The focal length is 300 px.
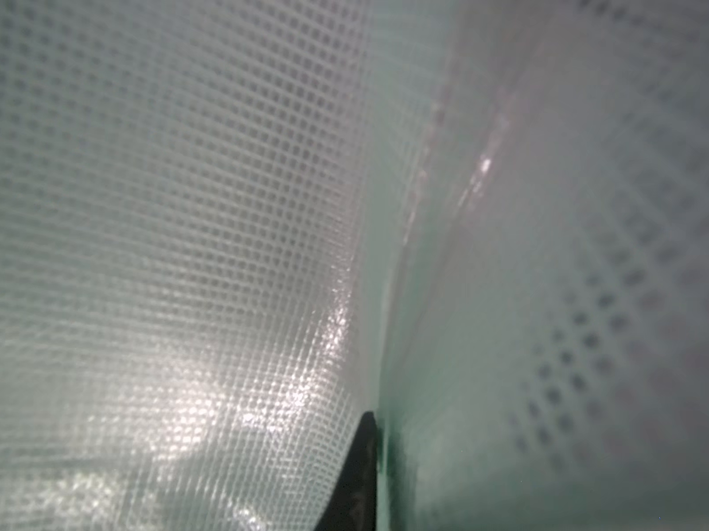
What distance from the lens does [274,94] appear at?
0.081m

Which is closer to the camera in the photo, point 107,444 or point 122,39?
point 122,39

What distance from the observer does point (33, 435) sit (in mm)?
85

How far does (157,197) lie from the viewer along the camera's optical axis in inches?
3.18

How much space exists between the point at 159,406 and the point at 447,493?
0.302 ft

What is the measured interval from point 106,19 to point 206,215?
43 millimetres

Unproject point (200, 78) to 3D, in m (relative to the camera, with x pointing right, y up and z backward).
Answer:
(-0.038, 0.043, -0.076)

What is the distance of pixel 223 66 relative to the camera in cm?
7.7

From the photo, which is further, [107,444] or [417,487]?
[107,444]

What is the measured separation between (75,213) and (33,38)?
0.034 m

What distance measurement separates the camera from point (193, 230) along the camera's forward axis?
0.279 feet

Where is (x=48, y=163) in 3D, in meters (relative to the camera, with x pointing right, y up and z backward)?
(-0.070, 0.022, -0.074)

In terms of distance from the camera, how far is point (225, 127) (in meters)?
0.081

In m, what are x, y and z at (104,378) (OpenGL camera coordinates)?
(-0.068, -0.029, -0.087)

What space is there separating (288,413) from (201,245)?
0.073 m

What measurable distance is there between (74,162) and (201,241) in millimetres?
31

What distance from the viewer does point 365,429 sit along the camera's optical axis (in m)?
0.082

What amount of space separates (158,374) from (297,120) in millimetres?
80

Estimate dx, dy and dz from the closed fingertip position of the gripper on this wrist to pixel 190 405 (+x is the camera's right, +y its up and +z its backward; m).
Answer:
(-0.064, 0.009, -0.005)

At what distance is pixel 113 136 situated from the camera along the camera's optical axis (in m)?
0.075

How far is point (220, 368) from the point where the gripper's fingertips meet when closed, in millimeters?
59

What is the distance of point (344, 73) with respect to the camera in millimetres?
82
